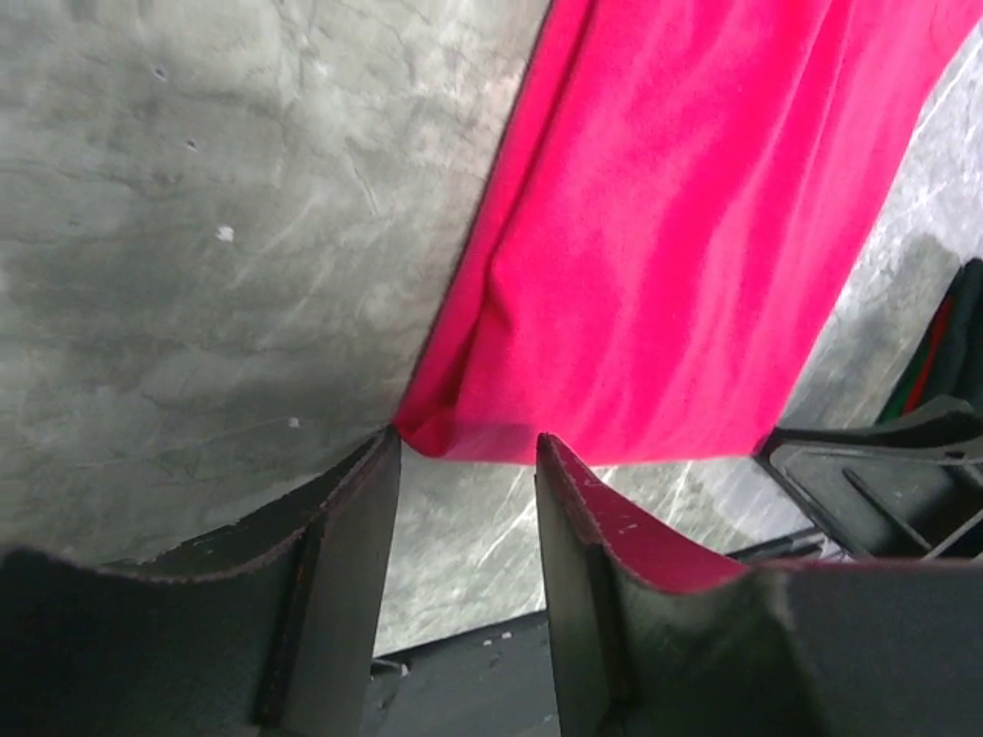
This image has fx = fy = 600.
distance from fingertips to the cloth @ [701, 154]?
0.109 metres
